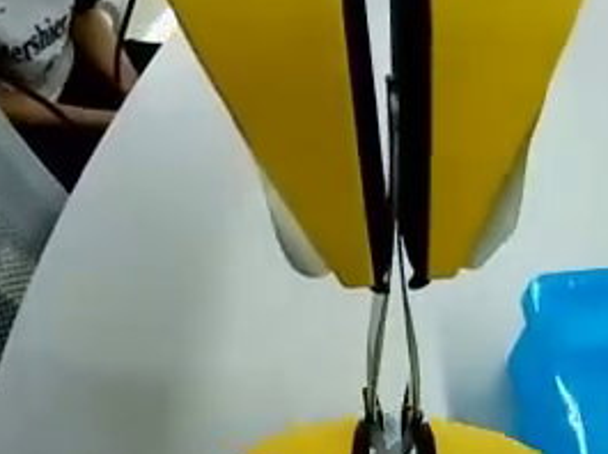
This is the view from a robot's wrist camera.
Of the spot at (205, 434) and the spot at (145, 212), the lower depth value goes to the spot at (205, 434).
Taking the spot at (508, 363) as the reference, the spot at (21, 69) is farther away by 47.0 cm.
Along the optical axis, the spot at (542, 239) is offset behind the spot at (154, 377) by 3.9 cm.
The spot at (542, 239) and the spot at (47, 214) are 28.7 cm apart.
The distance between the lens and the spot at (47, 214) is 26.8 cm.
